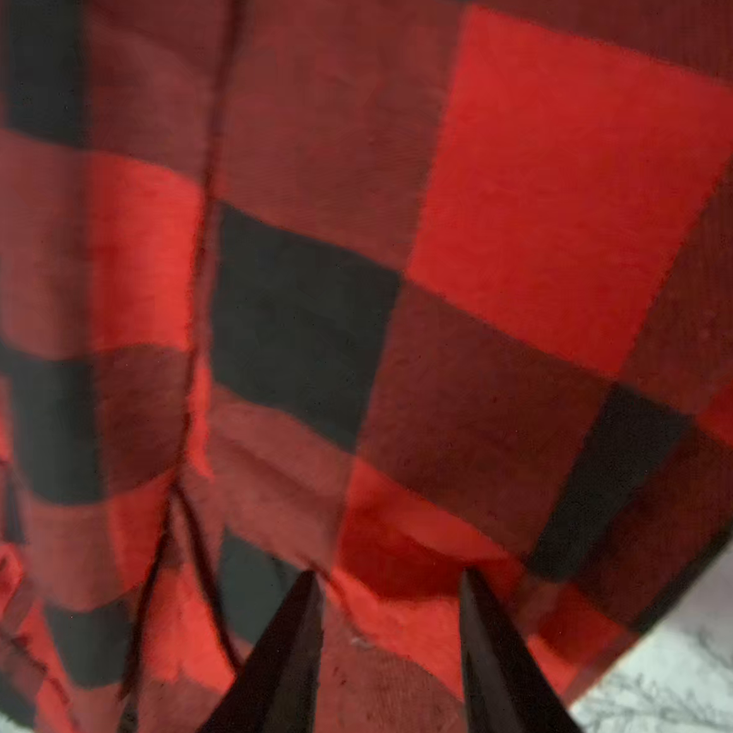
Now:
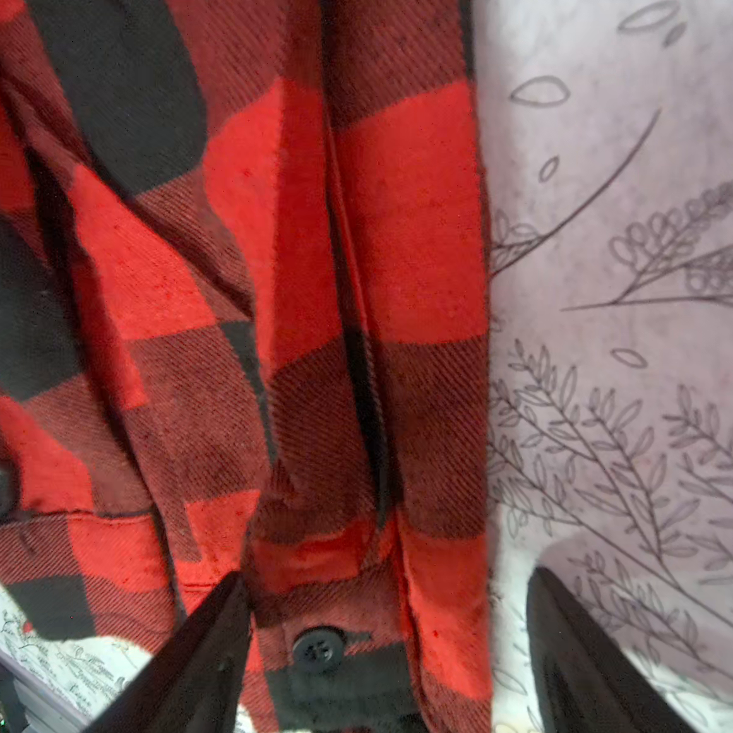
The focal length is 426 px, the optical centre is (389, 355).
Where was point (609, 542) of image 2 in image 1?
out of view
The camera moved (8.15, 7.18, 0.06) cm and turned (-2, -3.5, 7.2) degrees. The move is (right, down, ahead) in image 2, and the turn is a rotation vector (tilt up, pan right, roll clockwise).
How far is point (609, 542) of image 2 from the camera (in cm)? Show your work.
Match in image 1: out of view, so can't triangulate
Depth ≈ 8.7 cm
